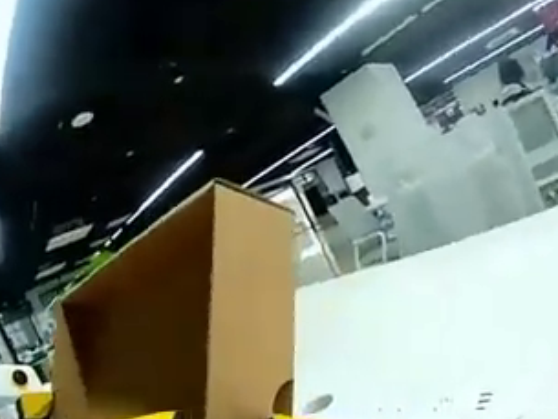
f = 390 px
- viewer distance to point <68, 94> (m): 2.725
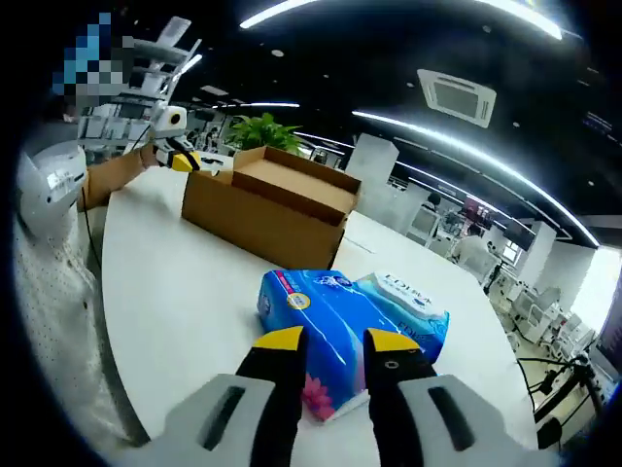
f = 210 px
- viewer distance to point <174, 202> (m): 0.348
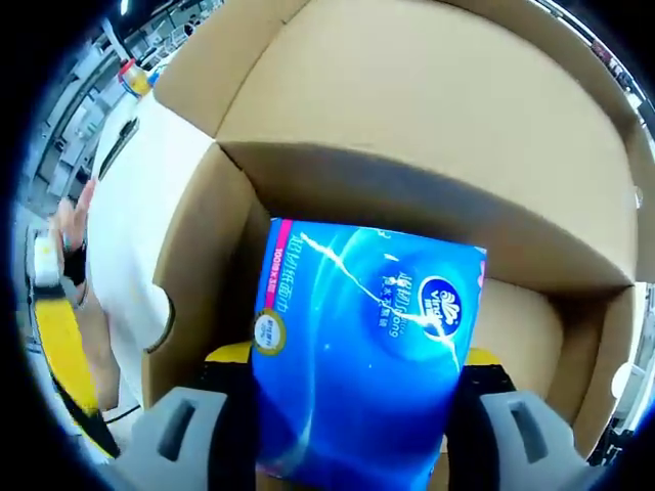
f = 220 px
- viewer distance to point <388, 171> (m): 0.065
